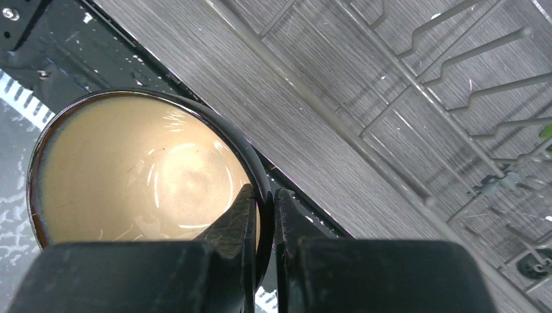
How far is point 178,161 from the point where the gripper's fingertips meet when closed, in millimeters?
59

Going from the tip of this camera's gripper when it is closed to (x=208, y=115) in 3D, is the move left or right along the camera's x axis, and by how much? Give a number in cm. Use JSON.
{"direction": "left", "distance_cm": 2.3}

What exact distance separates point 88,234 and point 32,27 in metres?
0.229

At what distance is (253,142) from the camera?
0.277 m

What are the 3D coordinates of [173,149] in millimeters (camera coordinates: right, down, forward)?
(-57, -6, 163)

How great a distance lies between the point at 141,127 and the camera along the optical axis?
0.476ft

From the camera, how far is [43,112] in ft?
0.920

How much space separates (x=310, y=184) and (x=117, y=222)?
0.178 metres

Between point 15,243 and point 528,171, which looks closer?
point 528,171

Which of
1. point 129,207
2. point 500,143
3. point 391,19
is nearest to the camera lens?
point 129,207

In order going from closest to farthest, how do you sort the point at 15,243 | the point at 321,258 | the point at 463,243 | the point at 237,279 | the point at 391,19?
the point at 321,258, the point at 237,279, the point at 391,19, the point at 463,243, the point at 15,243

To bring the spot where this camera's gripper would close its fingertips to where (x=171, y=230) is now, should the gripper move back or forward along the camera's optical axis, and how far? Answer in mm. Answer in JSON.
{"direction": "forward", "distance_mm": 25}

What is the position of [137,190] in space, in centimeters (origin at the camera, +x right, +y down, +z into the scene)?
(-8.0, 1.8, 16.6)

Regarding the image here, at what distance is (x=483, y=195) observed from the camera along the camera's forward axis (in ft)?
0.897

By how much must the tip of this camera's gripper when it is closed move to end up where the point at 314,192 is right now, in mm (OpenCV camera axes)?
(45, 15, 137)

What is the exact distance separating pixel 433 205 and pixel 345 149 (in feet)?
0.350

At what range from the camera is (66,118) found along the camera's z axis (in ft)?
0.413

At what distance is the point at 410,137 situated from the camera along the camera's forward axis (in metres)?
0.264

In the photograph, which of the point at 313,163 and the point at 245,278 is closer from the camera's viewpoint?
the point at 245,278

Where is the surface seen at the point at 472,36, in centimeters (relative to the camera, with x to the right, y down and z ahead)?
(17.1, -10.5, 23.7)

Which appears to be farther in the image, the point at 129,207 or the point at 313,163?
the point at 313,163

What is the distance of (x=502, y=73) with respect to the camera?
243 mm

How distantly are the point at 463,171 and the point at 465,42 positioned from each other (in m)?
0.117

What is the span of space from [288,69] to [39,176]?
197 mm

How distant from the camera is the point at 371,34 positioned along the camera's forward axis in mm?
243

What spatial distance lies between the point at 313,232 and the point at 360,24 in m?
0.216

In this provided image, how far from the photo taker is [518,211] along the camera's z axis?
0.904 feet
